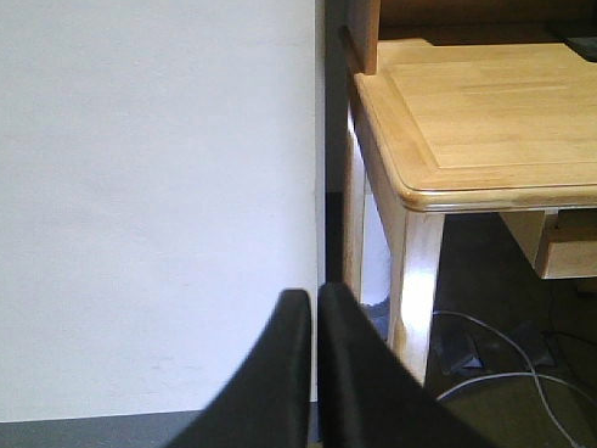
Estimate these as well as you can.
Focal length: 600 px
The distance between the lens and point (317, 339) is 10.4 cm.
The distance between the lens and point (156, 38) is 73.5 cm.
The distance between the lens and point (61, 118) is 78.9 cm.
The distance between the lens and point (4, 430) is 110.7 cm.
The distance between the lens and point (275, 169) is 84.8 cm.
The distance between the lens and point (116, 95) is 77.5 cm.
The camera sees point (72, 119) at a depth of 79.1 cm.
Going straight from point (116, 95) to point (317, 339) covers 73.5 cm.
